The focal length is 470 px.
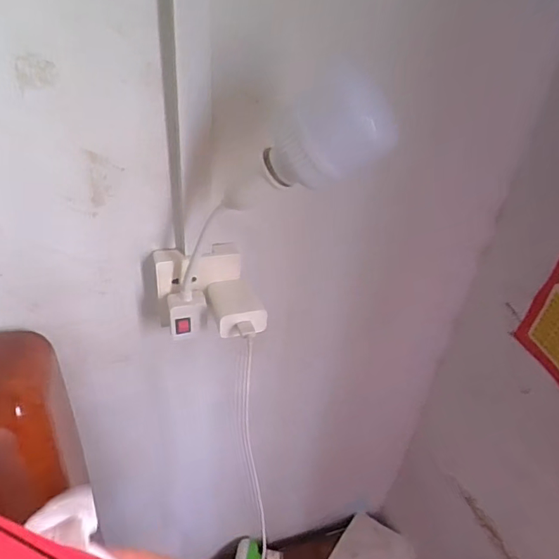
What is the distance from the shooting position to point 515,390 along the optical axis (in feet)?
1.927

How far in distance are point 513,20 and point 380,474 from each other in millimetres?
737

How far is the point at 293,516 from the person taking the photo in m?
0.910

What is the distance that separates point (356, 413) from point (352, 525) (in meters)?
0.238

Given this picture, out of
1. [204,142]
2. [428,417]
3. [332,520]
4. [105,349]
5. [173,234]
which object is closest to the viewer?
[204,142]

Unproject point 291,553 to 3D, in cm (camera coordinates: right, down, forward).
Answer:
(2.2, 51.5, 88.6)

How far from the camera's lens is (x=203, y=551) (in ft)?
2.753

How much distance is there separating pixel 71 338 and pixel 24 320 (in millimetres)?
51

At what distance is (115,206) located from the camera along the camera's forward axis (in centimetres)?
42.8

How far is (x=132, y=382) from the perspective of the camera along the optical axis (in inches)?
22.37

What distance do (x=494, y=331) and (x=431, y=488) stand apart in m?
0.327

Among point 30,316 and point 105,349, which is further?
point 105,349

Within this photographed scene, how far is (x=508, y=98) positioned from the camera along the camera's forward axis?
530 mm

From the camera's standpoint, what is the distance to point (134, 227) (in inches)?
17.57

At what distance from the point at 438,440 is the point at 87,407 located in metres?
0.529

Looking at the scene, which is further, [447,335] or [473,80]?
[447,335]

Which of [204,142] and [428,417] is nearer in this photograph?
[204,142]

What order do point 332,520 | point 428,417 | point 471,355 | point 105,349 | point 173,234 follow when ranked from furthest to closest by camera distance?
point 332,520 > point 428,417 > point 471,355 > point 105,349 > point 173,234

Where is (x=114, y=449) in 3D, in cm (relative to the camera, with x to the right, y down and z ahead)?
(-21.5, 22.1, 61.4)

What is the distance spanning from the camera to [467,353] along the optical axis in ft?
2.168

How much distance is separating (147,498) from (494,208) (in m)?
0.626

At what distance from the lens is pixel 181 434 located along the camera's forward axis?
0.649 m

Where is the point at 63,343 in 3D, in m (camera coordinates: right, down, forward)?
(-0.229, 0.067, 0.499)
